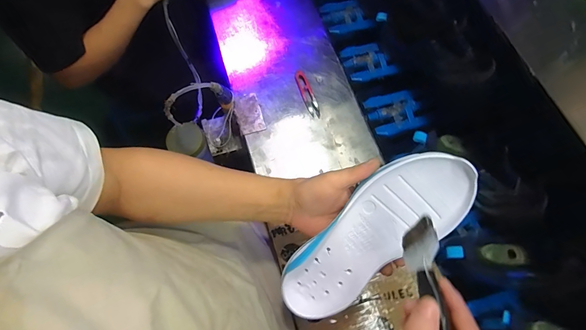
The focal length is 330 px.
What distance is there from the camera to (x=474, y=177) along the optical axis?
34.2 cm

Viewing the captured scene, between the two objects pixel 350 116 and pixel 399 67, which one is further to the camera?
pixel 399 67

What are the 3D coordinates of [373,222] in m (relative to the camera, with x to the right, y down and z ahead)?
(0.097, 0.069, 0.395)

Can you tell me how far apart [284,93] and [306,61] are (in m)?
0.096

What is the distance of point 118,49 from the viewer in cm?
63.8

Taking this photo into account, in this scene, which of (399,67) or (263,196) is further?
(399,67)

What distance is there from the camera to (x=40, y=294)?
184 mm

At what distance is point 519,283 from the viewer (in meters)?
0.521

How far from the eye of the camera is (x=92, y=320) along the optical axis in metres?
0.200

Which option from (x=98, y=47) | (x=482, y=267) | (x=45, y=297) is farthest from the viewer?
(x=98, y=47)

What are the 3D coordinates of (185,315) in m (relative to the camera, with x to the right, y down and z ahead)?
(-0.088, 0.123, 0.272)

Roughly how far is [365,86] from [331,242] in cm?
45.8

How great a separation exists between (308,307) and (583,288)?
1.512ft

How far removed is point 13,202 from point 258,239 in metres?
0.420

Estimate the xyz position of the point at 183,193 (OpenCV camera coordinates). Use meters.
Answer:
(-0.134, 0.035, 0.401)

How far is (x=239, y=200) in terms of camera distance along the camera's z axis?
411mm

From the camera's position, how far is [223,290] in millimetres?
358

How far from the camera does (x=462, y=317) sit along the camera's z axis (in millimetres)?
276

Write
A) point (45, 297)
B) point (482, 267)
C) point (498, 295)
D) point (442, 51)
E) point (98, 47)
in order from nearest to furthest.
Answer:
point (45, 297) → point (482, 267) → point (498, 295) → point (98, 47) → point (442, 51)

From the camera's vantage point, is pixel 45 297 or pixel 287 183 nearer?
pixel 45 297

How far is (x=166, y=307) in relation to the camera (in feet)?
0.842

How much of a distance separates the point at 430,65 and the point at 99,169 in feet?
2.197

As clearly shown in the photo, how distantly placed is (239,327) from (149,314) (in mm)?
129
